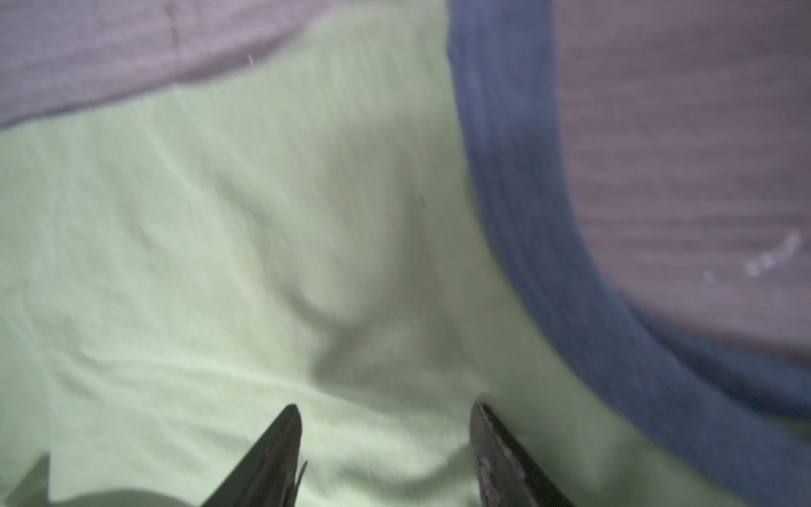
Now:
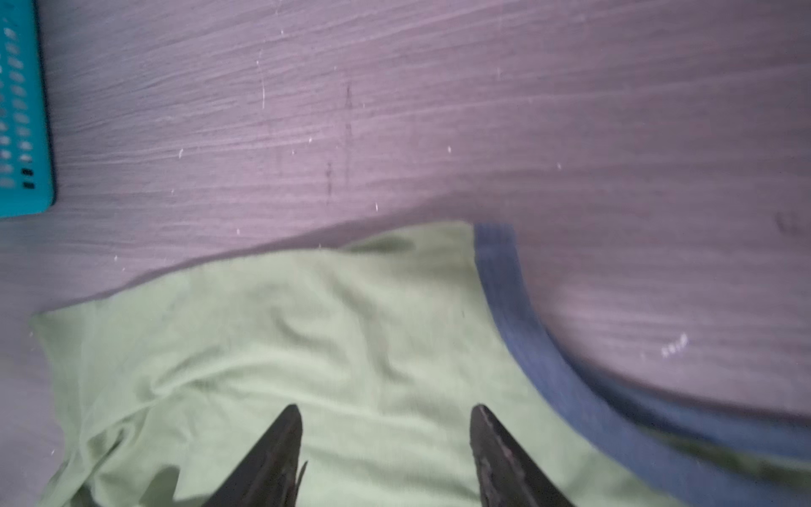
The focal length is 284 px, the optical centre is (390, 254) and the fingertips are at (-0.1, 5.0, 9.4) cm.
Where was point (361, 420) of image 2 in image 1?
[278, 392]
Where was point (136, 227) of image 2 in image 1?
out of view
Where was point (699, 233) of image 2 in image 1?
out of view
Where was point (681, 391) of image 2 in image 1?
[778, 337]
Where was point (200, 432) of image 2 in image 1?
[59, 415]
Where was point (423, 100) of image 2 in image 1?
out of view
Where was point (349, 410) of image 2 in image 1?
[260, 379]
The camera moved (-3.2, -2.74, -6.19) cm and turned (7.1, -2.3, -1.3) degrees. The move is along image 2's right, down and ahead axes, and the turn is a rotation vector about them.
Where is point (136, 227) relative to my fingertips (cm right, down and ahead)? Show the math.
Match in image 1: out of view, so can't triangulate
Depth ≈ 23.1 cm
Right of the camera = (x − centre x) × depth ÷ focal length = (136 − 390) × 23.1 ÷ 284 = -20.7 cm
Down from the camera = (y − centre y) × depth ÷ focal length = (227 − 254) × 23.1 ÷ 284 = -2.2 cm
Offset = (right, down, depth) − fingertips = (-20.7, -2.2, 23.1) − (-0.1, 5.0, 9.4) = (-20.6, -7.2, 13.7) cm
Between the fingers? no
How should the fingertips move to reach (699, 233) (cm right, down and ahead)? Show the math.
Match in image 1: out of view, so can't triangulate
Depth ≈ 12.1 cm
Right of the camera = (x − centre x) × depth ÷ focal length = (699 − 390) × 12.1 ÷ 284 = 13.2 cm
Down from the camera = (y − centre y) × depth ÷ focal length = (233 − 254) × 12.1 ÷ 284 = -0.9 cm
Offset = (right, down, depth) − fingertips = (13.2, -0.9, 12.1) − (-0.1, 5.0, 9.4) = (13.3, -5.9, 2.7) cm
Between the fingers? no
